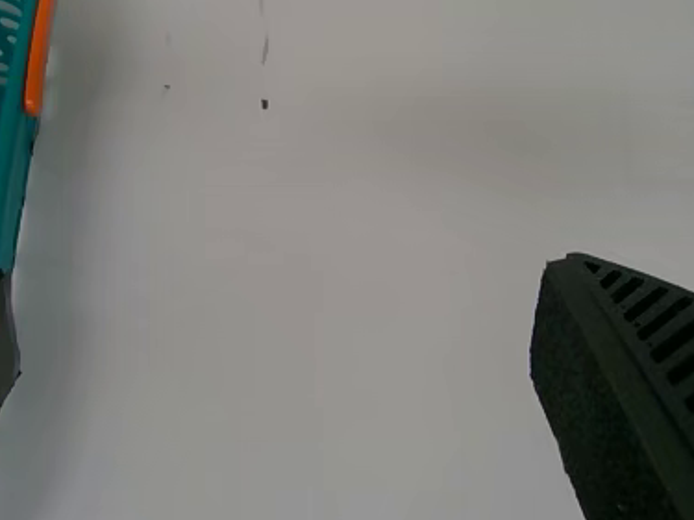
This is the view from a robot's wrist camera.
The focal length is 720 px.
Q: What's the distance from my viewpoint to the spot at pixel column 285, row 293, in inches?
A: 16
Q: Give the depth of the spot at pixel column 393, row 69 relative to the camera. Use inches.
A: 17
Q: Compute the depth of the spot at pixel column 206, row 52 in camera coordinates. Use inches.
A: 17
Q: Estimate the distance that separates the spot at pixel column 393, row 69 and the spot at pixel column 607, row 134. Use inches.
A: 6
